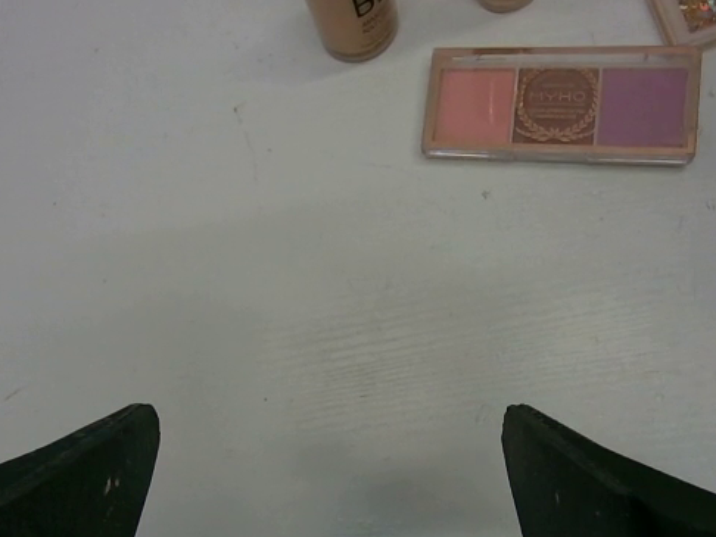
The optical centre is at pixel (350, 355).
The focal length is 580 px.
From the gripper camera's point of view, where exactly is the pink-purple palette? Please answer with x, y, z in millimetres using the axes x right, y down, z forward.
(85, -101, 231)
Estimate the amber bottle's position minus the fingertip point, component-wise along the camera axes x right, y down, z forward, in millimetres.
(6, -152, 85)
